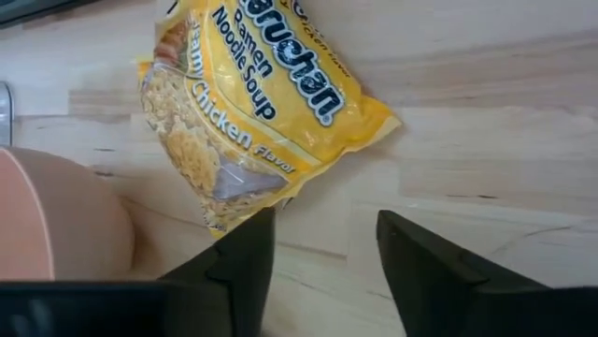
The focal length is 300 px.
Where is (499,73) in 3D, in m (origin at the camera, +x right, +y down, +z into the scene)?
(0.087, -0.042, 0.130)

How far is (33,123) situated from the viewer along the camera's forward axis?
0.313 m

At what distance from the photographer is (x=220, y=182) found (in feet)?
0.502

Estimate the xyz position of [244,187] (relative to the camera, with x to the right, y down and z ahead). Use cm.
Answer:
(-2.8, 0.9, 15.3)

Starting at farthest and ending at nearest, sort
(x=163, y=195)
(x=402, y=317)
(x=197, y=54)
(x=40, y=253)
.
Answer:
(x=40, y=253) > (x=163, y=195) > (x=197, y=54) > (x=402, y=317)

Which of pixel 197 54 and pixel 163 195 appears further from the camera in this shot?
pixel 163 195

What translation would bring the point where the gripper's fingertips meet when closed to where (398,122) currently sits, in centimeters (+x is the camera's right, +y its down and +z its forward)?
(3.5, -4.0, 2.8)

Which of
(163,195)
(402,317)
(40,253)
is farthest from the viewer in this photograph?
(40,253)

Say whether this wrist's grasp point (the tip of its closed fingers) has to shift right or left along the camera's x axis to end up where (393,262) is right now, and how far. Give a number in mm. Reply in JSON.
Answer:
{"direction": "right", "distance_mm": 17}

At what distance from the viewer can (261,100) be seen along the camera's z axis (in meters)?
0.136

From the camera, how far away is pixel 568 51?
0.120 m

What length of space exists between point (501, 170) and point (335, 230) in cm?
8.4

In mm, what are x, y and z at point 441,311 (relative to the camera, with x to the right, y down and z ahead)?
(31, 31, 66)

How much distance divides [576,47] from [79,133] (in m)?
0.348

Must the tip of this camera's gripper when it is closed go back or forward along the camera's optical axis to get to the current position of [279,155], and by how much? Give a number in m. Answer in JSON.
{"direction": "forward", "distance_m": 0.035}

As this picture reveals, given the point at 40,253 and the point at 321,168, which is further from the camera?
the point at 40,253

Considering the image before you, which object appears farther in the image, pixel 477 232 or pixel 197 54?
pixel 197 54

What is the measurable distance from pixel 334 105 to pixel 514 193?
8.6 centimetres

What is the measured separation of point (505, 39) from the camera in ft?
0.424

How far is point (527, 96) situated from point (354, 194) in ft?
0.285

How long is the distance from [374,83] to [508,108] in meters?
0.060

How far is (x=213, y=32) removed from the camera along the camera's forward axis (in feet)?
0.509

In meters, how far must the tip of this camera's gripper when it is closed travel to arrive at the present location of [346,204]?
0.056

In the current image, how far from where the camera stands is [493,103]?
0.132 metres

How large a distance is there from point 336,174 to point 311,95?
0.165 feet

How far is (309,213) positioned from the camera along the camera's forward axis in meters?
0.173

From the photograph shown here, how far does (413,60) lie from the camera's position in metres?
0.146
